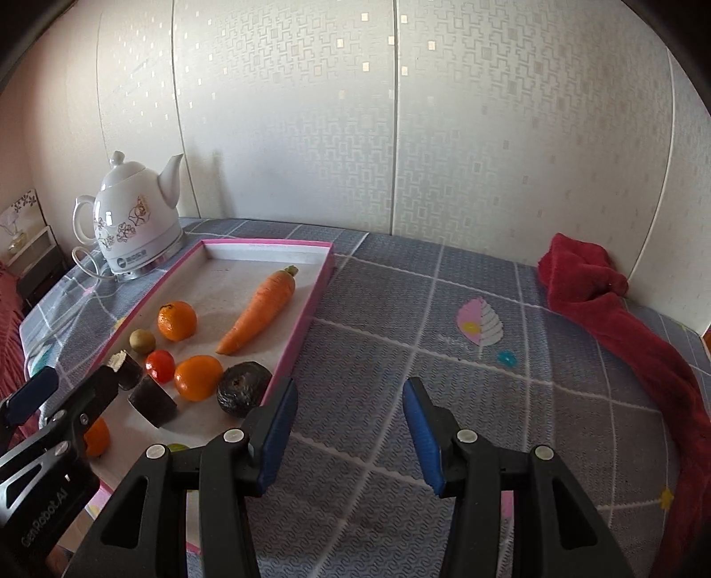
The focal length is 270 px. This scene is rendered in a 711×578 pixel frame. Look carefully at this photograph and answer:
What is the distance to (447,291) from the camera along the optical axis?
0.28 m

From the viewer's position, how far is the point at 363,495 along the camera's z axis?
13.8 centimetres

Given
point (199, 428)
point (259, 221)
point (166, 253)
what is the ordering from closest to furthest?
point (199, 428) < point (166, 253) < point (259, 221)

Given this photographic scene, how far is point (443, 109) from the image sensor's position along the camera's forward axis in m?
0.24

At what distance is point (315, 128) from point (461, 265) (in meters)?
0.26

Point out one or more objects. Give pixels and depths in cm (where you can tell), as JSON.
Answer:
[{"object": "counter", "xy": [445, 338], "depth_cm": 22.8}, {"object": "red towel", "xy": [622, 320]}]

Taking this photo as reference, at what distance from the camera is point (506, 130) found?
0.22m

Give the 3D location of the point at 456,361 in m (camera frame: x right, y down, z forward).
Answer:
(0.088, 0.042, 0.210)

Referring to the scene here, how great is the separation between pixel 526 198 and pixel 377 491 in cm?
34.6

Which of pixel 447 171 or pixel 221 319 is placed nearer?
pixel 221 319

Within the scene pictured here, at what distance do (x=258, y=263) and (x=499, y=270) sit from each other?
0.982 ft

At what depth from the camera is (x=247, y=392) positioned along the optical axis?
0.548ft

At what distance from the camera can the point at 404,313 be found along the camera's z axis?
253 millimetres

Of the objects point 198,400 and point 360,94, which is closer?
point 198,400

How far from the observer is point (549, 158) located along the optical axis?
221 mm

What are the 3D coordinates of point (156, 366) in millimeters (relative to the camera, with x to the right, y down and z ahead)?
(-160, 47, 182)

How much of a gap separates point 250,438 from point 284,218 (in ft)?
1.31

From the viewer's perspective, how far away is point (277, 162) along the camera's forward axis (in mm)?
355
